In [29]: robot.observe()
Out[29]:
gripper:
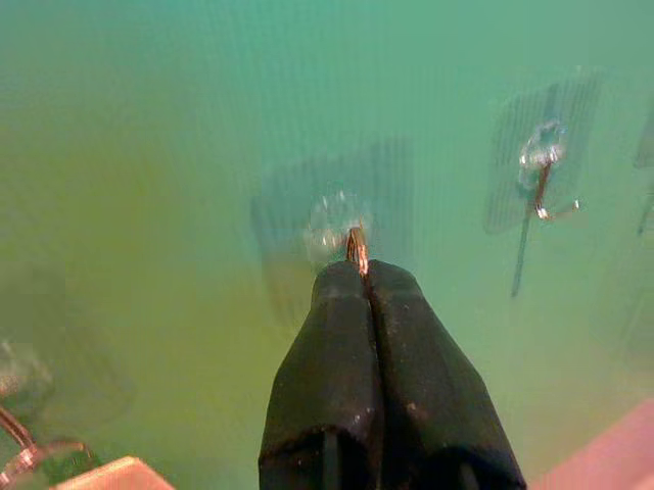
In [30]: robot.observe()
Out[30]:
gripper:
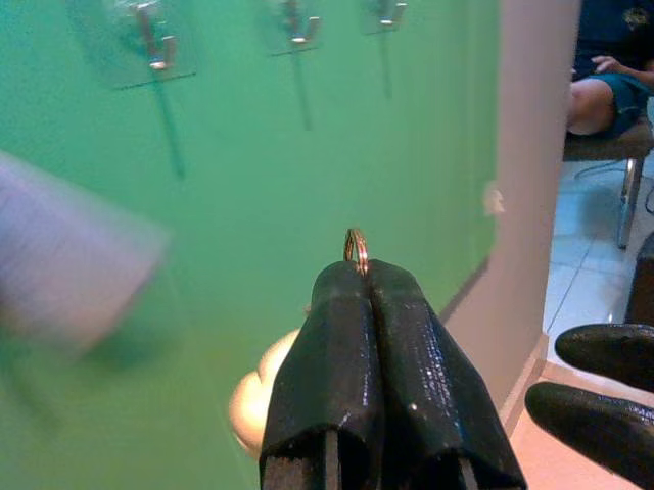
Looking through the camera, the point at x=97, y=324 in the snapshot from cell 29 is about 0.120m away.
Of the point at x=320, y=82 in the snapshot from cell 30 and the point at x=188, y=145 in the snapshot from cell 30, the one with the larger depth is the point at x=320, y=82 in the snapshot from cell 30.
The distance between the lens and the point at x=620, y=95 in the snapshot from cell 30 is 1.146m.
